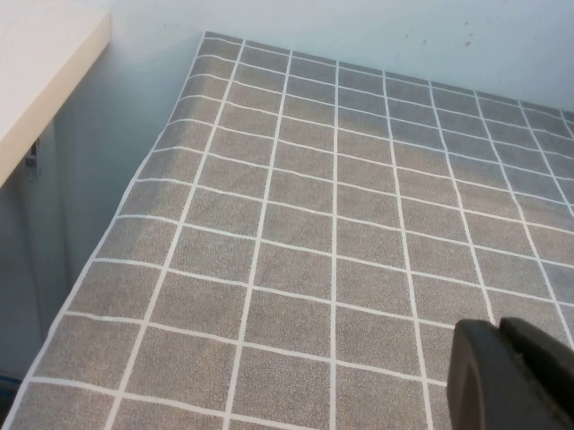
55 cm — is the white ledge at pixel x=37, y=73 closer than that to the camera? Yes
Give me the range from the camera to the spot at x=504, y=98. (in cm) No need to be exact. 60
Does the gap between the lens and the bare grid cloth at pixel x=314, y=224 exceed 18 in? No
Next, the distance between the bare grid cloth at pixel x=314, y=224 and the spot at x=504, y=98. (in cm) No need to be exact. 35
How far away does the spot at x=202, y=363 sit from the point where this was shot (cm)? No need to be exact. 27
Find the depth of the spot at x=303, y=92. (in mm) 509
